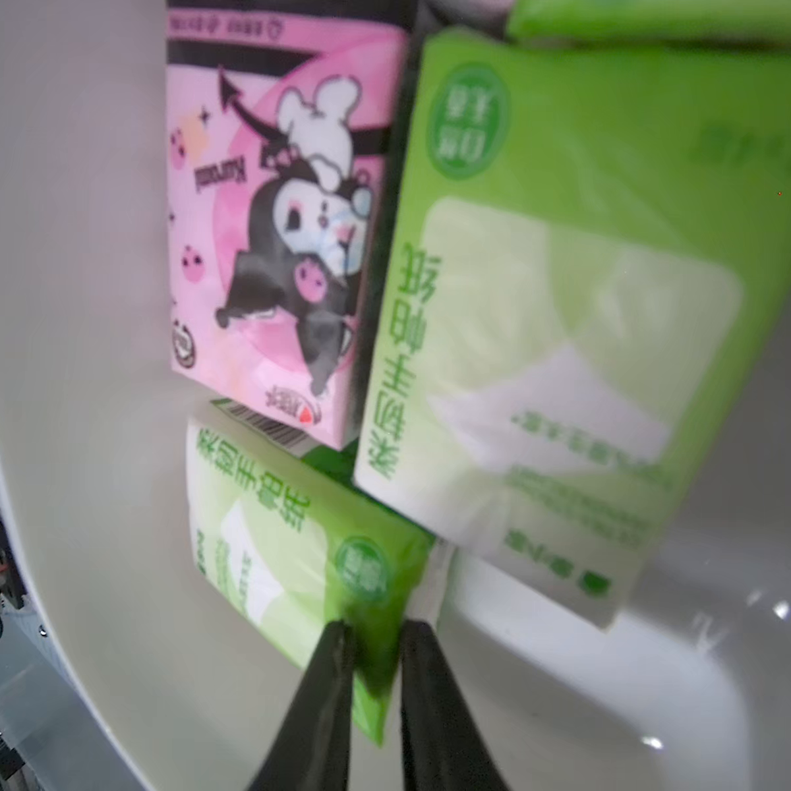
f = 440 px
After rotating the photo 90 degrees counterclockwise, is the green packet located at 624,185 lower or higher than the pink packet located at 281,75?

Higher

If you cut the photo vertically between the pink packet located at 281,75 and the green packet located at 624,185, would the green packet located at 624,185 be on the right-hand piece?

Yes

